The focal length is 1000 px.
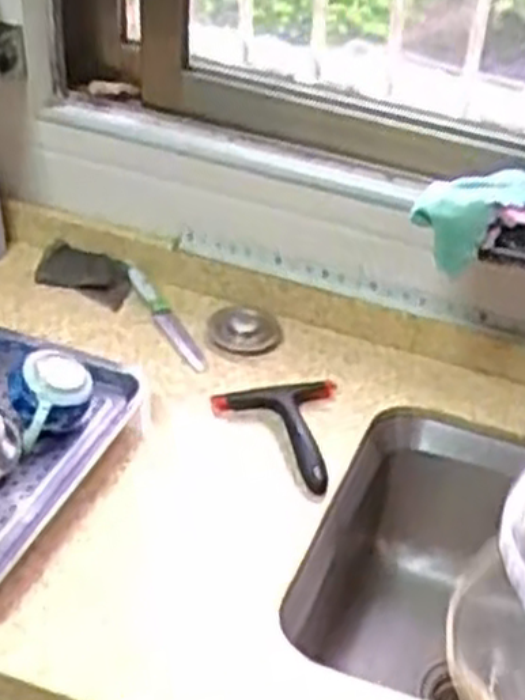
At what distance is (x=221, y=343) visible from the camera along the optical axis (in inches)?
46.36

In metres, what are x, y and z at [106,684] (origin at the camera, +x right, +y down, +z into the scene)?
(-0.135, 0.286, 0.832)

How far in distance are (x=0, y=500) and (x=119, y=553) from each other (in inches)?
4.68

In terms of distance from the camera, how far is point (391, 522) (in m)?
1.17

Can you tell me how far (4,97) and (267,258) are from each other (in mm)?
344

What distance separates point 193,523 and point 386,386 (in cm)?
29.7

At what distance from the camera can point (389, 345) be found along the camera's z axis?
1.19 m

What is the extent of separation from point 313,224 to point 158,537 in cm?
40.3

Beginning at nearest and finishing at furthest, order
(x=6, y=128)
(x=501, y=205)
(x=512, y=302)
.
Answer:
(x=501, y=205) < (x=512, y=302) < (x=6, y=128)

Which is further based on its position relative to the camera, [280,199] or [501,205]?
[280,199]

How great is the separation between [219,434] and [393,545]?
0.890 feet

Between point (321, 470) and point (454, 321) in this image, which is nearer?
point (321, 470)

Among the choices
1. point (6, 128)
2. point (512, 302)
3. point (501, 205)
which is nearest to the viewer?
point (501, 205)

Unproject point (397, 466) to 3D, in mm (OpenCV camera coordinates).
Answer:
(155, 134, 1144)

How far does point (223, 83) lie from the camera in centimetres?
119.9

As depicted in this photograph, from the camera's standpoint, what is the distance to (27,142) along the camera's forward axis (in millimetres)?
1258

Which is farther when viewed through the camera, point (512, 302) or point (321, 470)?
point (512, 302)

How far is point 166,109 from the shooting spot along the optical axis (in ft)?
4.06

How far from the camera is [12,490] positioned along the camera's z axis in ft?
3.08

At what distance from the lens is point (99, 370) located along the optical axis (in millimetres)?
1079

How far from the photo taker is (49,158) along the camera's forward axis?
1268mm

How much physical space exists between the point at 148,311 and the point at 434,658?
0.53 m

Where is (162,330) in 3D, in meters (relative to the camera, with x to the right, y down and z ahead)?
(-0.115, -0.019, 1.191)
